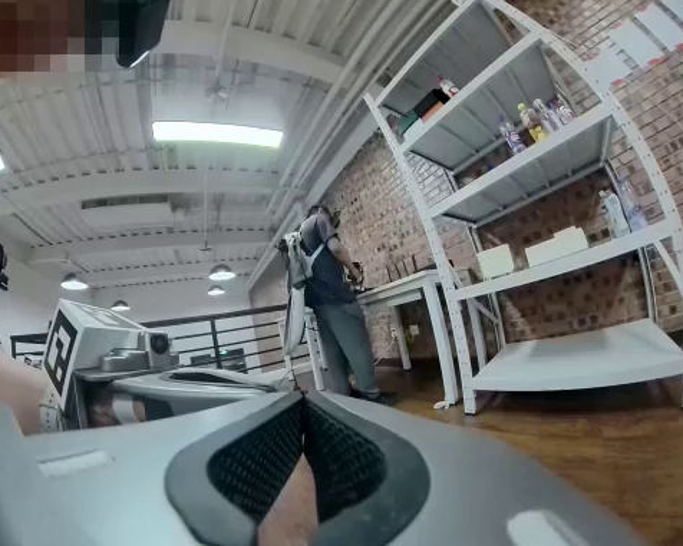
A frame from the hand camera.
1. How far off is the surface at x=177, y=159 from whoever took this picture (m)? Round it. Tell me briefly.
The camera is separated from the surface at x=177, y=159 by 2.0 metres.
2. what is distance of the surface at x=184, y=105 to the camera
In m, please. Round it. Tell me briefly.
The estimated depth of the surface at x=184, y=105 from the camera is 1.4 metres.
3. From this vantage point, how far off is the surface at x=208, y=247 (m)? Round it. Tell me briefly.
The depth of the surface at x=208, y=247 is 3.3 metres.
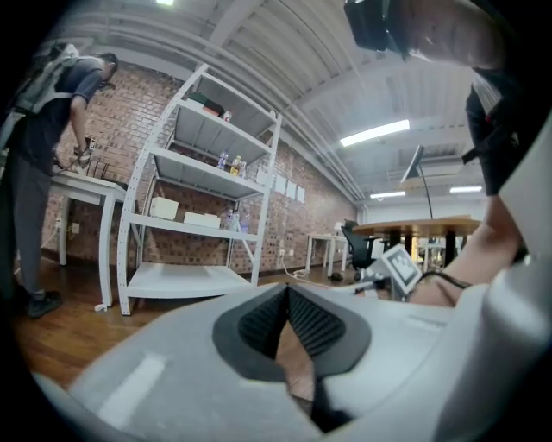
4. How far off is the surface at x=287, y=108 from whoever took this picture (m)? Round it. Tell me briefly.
The camera is separated from the surface at x=287, y=108 by 1.6 metres.
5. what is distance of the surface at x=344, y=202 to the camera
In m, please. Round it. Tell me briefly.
The estimated depth of the surface at x=344, y=202 from the camera is 3.8 metres.
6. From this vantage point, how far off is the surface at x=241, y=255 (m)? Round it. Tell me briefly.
The depth of the surface at x=241, y=255 is 1.5 metres.
